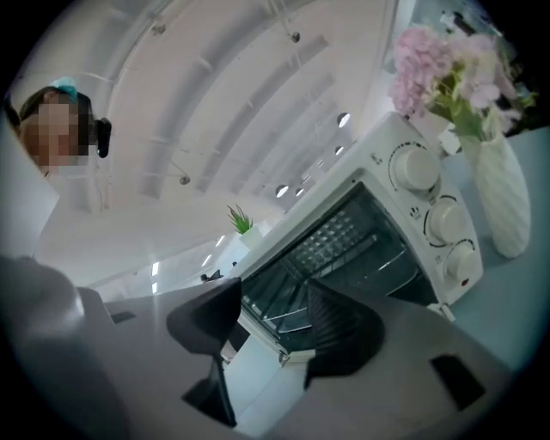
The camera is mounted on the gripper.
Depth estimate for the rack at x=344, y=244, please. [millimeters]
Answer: ~355 millimeters
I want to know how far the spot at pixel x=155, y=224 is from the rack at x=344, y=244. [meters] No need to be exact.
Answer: ~3.25 meters
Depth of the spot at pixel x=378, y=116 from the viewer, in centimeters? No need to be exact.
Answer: ~267 centimeters
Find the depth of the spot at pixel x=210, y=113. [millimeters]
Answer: ~1944 millimeters
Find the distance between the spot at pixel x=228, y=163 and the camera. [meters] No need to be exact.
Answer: ~3.27 meters
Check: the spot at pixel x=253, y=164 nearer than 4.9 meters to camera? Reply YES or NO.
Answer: YES
